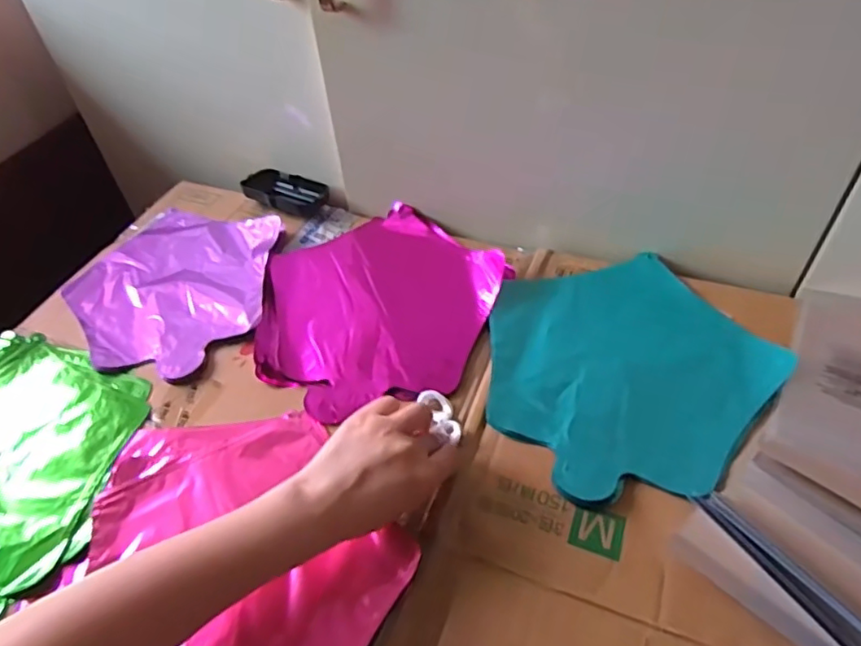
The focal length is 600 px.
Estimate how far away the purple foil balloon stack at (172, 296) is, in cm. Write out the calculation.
Endpoints: (89, 358), (280, 218)
Actual span ≈ 25.0 cm
Apparent span = √((280 - 89)² + (358 - 218)²) = 237 px
Depth = focal length × actual span / apparent span = 600 × 25.0 / 237 = 63.3 cm
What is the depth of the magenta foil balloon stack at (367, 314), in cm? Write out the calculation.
Endpoints: (265, 275), (512, 275)
Actual span ≈ 23.8 cm
Apparent span = 512 - 265 = 247 px
Depth = focal length × actual span / apparent span = 600 × 23.8 / 247 = 57.8 cm
